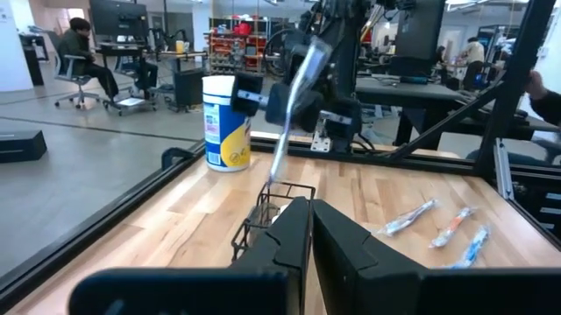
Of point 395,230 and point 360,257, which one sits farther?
point 395,230

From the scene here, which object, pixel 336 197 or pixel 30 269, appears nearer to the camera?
pixel 30 269

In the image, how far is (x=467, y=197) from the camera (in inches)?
19.06

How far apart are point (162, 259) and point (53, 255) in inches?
5.10

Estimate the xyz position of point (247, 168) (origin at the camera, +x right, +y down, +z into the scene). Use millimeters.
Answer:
(-69, 17, 560)

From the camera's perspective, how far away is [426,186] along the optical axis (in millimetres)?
513

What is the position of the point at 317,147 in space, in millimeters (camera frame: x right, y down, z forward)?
(77, -28, 632)

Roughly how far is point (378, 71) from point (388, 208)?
40.04 inches

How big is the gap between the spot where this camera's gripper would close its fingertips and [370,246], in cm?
4.3

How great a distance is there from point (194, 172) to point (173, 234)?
0.550ft

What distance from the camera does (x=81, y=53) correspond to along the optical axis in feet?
10.183

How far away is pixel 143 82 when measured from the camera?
363.2 centimetres

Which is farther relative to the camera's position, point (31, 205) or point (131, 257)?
point (31, 205)

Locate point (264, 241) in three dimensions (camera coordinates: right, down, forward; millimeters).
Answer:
(-5, 21, 72)

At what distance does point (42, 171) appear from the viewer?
211.5 centimetres

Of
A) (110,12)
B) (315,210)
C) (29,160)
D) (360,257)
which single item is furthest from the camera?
(110,12)

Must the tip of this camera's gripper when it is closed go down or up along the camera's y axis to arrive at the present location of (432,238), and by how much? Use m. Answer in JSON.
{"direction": "down", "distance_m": 0.092}

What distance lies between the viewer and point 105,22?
3212 millimetres

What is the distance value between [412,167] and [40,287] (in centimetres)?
61.3

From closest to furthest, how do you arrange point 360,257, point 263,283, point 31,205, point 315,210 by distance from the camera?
point 263,283, point 360,257, point 315,210, point 31,205

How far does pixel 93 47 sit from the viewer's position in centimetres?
328.1

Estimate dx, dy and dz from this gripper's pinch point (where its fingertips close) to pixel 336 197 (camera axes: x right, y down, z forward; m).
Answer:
(0.080, 0.044, 0.371)

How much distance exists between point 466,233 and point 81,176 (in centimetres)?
242.1

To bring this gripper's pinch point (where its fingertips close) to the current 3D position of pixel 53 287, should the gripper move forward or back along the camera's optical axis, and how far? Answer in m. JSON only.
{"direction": "forward", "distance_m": 0.203}

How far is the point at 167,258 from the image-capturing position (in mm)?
354

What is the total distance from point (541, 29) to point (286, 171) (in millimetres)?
528

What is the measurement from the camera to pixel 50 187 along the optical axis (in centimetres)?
194.0
